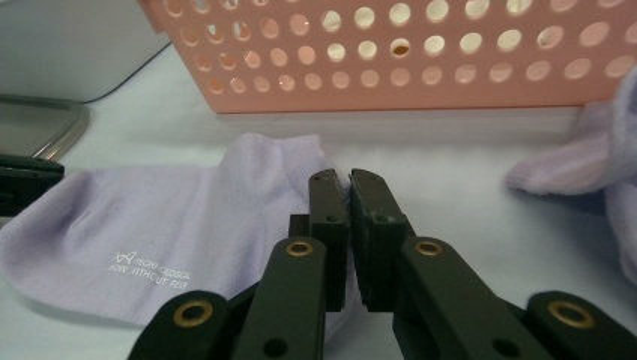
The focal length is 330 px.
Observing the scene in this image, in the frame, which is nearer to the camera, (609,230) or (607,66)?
(609,230)

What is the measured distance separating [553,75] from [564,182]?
2.32 inches

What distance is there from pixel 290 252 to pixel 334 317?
4.0 centimetres

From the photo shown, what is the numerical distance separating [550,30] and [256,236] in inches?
5.56

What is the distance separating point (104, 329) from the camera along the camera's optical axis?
0.11 m

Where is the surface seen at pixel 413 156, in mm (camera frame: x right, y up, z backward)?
(46, 11, -155)

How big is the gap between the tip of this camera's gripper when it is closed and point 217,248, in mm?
50

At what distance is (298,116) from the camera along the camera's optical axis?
192mm

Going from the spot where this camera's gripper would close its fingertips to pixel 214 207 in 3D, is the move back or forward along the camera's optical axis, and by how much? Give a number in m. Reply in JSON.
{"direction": "forward", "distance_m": 0.034}

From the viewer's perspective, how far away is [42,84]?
244 millimetres

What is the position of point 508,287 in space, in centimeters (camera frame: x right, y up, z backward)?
(6.4, -3.6, -10.9)

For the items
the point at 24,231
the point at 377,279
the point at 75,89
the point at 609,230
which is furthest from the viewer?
the point at 75,89

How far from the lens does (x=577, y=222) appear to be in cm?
11.8

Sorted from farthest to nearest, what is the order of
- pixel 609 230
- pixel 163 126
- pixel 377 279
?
pixel 163 126 > pixel 609 230 > pixel 377 279

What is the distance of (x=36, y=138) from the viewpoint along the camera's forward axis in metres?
0.23

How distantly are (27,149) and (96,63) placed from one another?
0.252 feet

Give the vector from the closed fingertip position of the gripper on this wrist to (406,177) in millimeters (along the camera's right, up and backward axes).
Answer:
(31, 7, -35)

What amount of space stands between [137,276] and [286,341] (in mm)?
96

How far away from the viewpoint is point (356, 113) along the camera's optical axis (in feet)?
0.60

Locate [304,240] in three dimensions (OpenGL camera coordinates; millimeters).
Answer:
(-3, -14, -72)

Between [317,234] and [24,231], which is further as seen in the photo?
[24,231]

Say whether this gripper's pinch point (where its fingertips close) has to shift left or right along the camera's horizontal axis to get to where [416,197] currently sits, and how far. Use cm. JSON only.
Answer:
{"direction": "right", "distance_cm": 3.3}

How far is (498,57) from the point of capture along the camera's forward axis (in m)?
0.14

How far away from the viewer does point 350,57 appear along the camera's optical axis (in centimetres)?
15.7

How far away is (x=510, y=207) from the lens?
5.01 inches

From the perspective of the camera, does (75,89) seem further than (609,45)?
Yes

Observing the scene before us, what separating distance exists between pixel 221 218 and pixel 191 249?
0.055 feet
